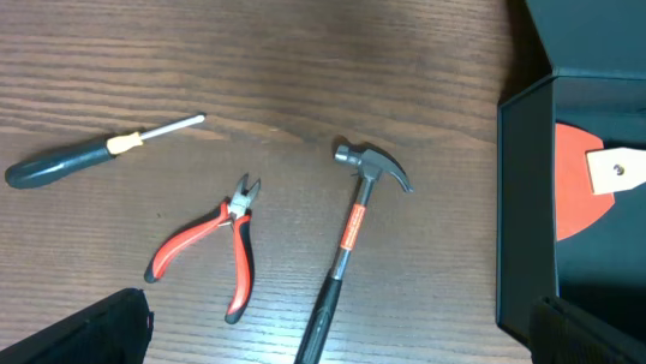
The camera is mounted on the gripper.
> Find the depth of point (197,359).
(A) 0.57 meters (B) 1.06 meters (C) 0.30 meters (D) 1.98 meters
(C)
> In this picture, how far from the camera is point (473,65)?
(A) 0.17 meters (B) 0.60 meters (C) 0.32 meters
(C)
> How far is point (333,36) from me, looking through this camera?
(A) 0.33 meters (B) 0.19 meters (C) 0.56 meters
(A)
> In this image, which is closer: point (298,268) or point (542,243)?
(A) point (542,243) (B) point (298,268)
(A)
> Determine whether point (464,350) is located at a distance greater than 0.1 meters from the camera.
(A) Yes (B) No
(A)
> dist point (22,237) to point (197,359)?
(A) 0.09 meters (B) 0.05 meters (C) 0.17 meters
(C)
